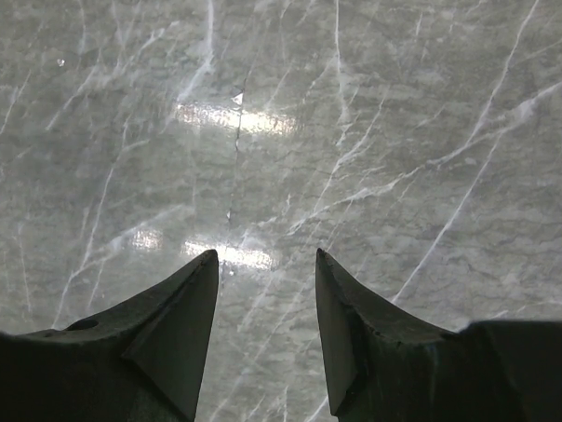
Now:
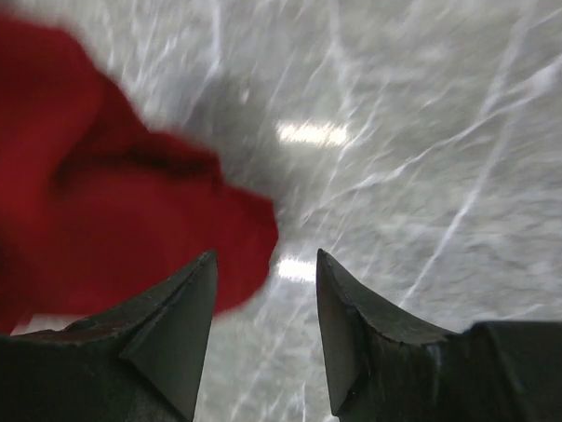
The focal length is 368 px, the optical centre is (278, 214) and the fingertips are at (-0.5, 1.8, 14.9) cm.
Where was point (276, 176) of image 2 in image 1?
[269, 183]
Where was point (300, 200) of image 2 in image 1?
[292, 209]
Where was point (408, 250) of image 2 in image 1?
[394, 260]
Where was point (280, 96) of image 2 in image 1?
[277, 102]
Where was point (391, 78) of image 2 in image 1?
[388, 96]
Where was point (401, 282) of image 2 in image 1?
[386, 291]
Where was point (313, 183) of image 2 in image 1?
[306, 193]
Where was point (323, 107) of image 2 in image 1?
[320, 118]
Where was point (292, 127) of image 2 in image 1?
[287, 134]
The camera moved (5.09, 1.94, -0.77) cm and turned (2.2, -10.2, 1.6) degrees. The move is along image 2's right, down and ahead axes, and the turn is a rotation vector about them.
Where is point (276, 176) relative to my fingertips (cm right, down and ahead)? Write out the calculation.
Same point in image 1: (269, 183)
Lens distortion: small
Corrected for the turn = (269, 183) rotated by (-2.2, 10.2, -1.6) degrees = (334, 196)
Shift in x = 334 - 276 = 58 px
Pixels from centre = 334 - 278 = 56 px
Depth = (focal length × move right - pixels from centre × move ahead) / shift = (368 × 5.09 - 56 × (-0.77)) / 58 = (1873.12 - (-43.12)) / 58 = 1916.24 / 58 = 33.0 cm
Right of the camera = (x - centre x) × depth / focal length = (276 - 278) × 33.0 / 368 = -0.2 cm
Down from the camera = (y - centre y) × depth / focal length = (176 - 214) × 33.0 / 368 = -3.4 cm
From the fingertips = (right, down, depth) - fingertips = (-0.2, -3.4, 33.0) - (-0.5, 1.8, 14.9) = (0.3, -5.2, 18.1) cm
Between the fingers? no
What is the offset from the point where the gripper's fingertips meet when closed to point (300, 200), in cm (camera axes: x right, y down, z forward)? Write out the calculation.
Same point in image 1: (292, 209)
Lens distortion: small
Corrected for the turn = (292, 209) rotated by (-2.2, 10.2, -1.6) degrees = (359, 222)
Shift in x = 359 - 300 = 59 px
Pixels from centre = 359 - 278 = 81 px
Depth = (focal length × move right - pixels from centre × move ahead) / shift = (368 × 5.09 - 81 × (-0.77)) / 59 = (1873.12 - (-62.37)) / 59 = 1935.49 / 59 = 32.8 cm
Right of the camera = (x - centre x) × depth / focal length = (300 - 278) × 32.8 / 368 = 2.0 cm
Down from the camera = (y - centre y) × depth / focal length = (200 - 214) × 32.8 / 368 = -1.2 cm
From the fingertips = (right, down, depth) - fingertips = (2.0, -1.2, 32.8) - (-0.5, 1.8, 14.9) = (2.5, -3.0, 17.9) cm
Between the fingers? no
